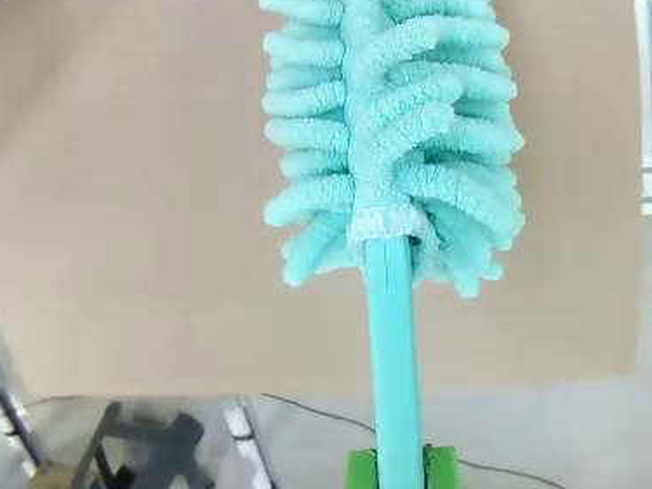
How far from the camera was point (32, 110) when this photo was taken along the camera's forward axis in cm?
48.6

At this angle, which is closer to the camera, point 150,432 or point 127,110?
point 127,110

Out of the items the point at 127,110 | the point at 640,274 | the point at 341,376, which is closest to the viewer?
the point at 640,274

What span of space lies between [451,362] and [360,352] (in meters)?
0.075

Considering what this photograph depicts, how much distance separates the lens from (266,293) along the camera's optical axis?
0.510 m

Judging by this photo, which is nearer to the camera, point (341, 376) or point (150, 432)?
point (341, 376)

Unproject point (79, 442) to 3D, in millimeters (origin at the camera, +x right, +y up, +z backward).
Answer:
(-878, -678, -2033)

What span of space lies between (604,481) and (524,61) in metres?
1.537

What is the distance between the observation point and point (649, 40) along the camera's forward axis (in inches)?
19.30

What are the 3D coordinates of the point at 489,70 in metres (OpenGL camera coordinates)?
(0.038, 0.042, -0.143)

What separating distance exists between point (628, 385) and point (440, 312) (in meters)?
1.184

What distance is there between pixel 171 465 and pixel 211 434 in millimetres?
168

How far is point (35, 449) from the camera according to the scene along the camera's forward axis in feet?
6.946

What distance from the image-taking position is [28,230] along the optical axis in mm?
536

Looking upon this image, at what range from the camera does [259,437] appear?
1.789m

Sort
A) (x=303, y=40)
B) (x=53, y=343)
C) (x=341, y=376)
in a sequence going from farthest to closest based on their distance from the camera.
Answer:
(x=53, y=343) > (x=341, y=376) > (x=303, y=40)

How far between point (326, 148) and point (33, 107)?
432mm

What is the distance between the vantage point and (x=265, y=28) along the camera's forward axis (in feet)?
1.389

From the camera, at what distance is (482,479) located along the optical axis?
5.406 ft

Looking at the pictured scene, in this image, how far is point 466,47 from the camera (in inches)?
5.59

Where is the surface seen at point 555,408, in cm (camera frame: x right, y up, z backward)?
(58.6, -41.2, -150.2)

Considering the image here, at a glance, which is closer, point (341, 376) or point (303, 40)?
point (303, 40)

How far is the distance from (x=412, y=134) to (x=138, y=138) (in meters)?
0.389
